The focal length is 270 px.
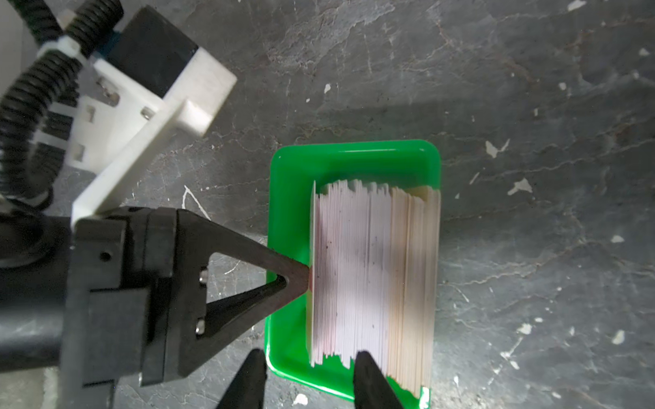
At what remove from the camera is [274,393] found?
0.693 ft

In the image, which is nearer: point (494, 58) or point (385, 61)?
point (494, 58)

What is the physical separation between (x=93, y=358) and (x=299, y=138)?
16.5 centimetres

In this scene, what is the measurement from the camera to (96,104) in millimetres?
112

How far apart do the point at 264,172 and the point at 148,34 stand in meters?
0.12

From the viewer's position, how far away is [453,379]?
0.17 metres

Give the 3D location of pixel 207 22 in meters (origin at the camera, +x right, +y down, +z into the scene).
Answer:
(-0.109, -0.154, 0.241)

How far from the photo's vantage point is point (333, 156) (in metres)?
0.16

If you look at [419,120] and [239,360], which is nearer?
[419,120]

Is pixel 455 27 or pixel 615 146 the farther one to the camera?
pixel 455 27

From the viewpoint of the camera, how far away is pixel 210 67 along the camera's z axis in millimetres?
124

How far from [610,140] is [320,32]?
0.590 ft

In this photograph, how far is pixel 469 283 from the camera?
166 mm

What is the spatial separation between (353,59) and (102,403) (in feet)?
0.69

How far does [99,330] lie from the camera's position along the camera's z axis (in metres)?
0.08

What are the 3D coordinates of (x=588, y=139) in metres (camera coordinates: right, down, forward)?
(0.132, -0.031, 0.149)

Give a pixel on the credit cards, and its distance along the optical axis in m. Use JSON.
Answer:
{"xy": [358, 266], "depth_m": 0.139}

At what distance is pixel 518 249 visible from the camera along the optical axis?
15.8cm
